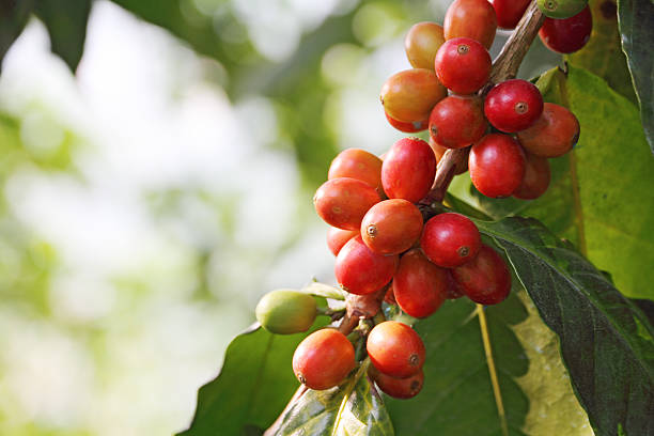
Taking depth into account, the point at 578,27 and the green coffee cherry at 286,311 are 3.9 inches apart.
Relative to the camera, the green coffee cherry at 286,311 sits at a depth of 8.6 inches.
Relative to the camera, the red coffee cherry at 419,284 sits at a depth of 8.0 inches.
The actual distance between the point at 633,152 and the red coffee cherry at 419,284 is close to 3.3 inches.
